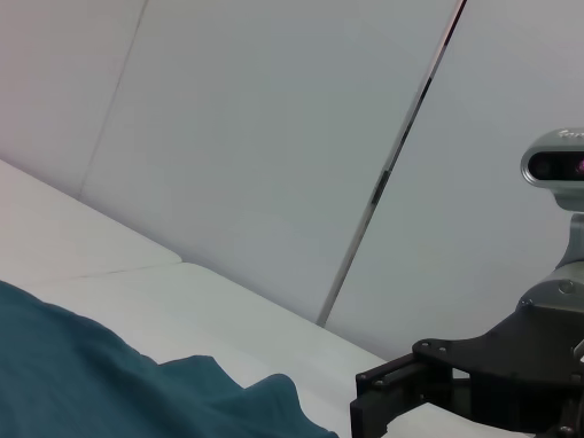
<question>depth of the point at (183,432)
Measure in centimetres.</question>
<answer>The point at (183,432) sits about 45.6 cm away.</answer>
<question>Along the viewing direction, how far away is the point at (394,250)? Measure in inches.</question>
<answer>33.1 in from the camera.</answer>
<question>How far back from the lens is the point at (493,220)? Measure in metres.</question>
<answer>That's 0.806 m.</answer>
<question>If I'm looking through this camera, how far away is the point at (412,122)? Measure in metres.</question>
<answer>0.828 m, roughly.</answer>
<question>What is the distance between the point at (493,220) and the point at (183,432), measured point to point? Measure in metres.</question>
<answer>My estimate is 0.480 m.</answer>
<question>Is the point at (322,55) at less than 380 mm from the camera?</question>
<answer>No.</answer>
